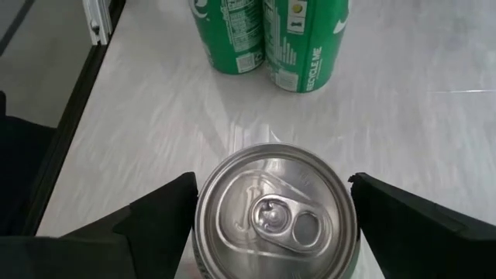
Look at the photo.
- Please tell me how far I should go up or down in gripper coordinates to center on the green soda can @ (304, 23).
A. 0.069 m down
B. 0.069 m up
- B.
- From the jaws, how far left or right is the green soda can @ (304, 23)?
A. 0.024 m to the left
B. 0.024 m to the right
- B.
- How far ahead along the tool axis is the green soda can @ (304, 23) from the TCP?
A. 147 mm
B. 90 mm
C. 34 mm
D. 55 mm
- B.
